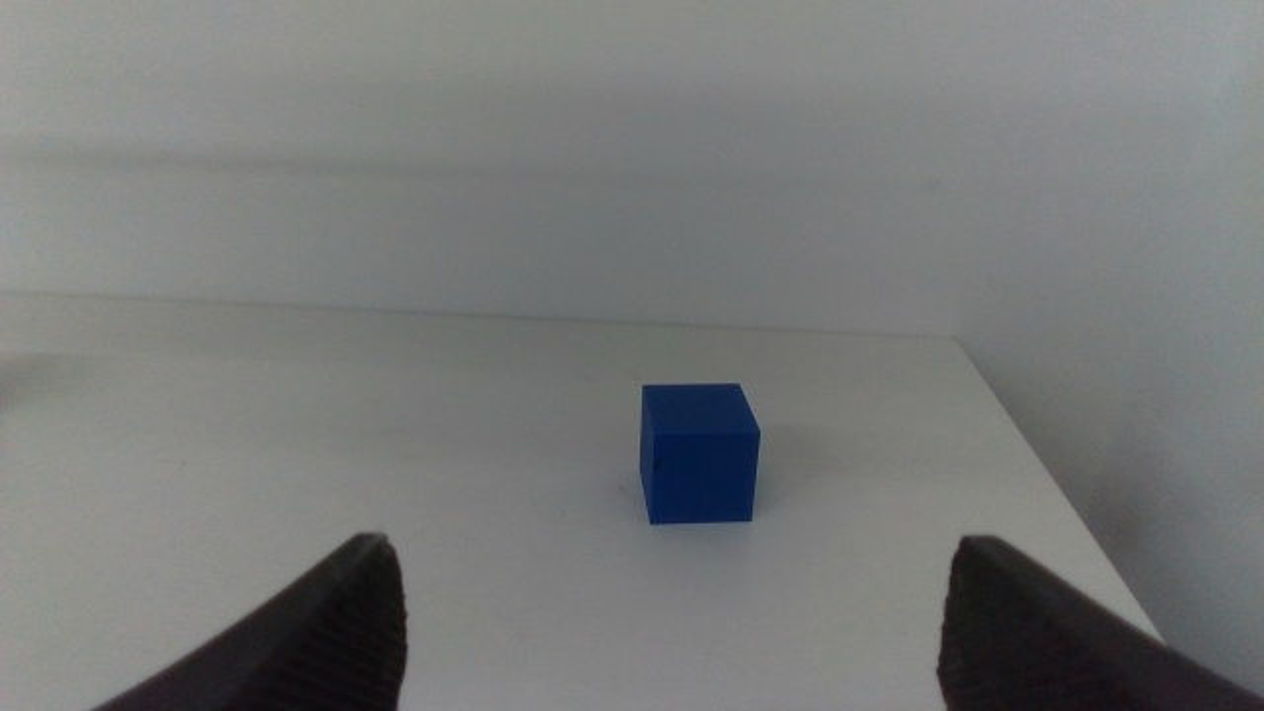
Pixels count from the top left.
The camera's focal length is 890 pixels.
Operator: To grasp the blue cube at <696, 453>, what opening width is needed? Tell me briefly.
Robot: From the image, the width of the blue cube at <696, 453> is estimated at 5.5 centimetres.
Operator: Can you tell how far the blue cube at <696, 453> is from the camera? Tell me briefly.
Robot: The blue cube at <696, 453> is at a depth of 41.5 centimetres.
